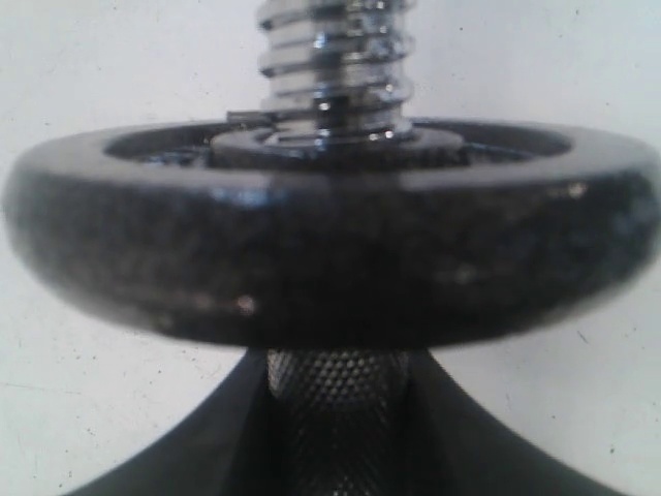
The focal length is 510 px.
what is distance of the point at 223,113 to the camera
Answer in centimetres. 18.3 centimetres.
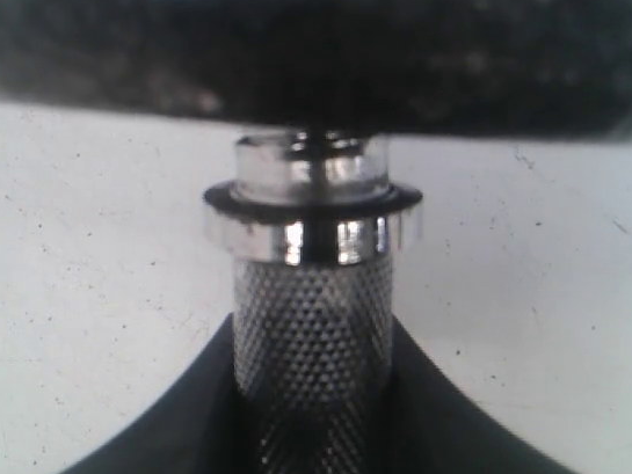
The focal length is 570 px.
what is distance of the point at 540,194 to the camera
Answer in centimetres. 15.0 centimetres.
